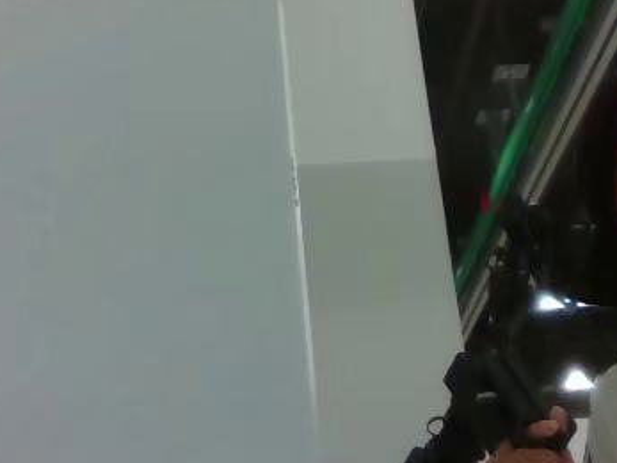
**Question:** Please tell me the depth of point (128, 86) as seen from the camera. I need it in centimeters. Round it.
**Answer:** 95 centimeters

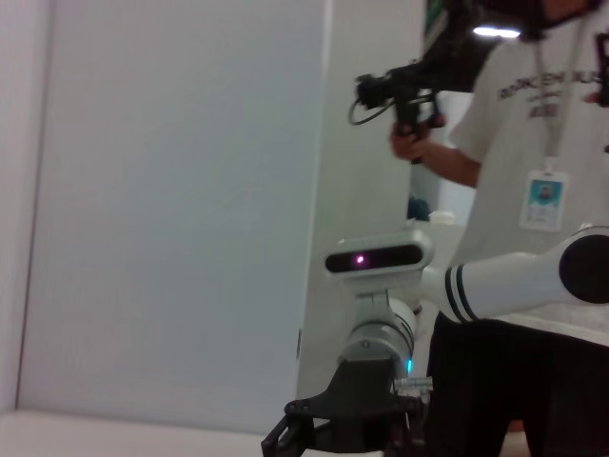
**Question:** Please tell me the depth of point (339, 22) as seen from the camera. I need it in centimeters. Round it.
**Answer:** 185 centimeters

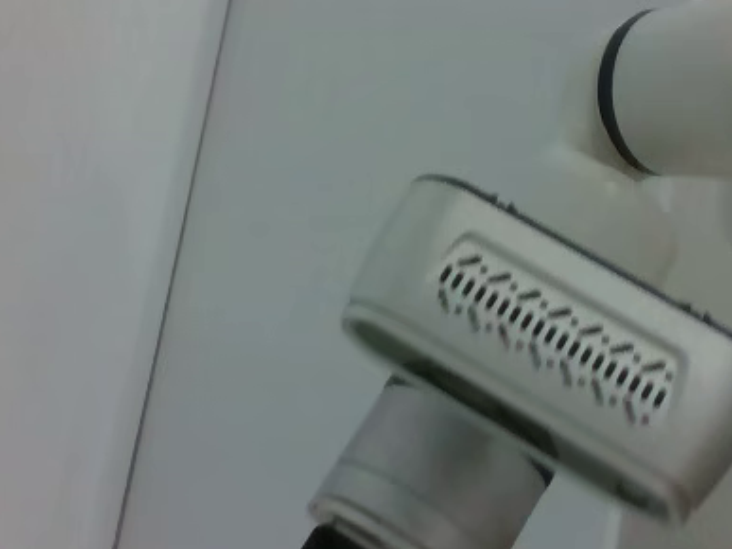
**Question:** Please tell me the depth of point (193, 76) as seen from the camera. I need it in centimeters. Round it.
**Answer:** 95 centimeters

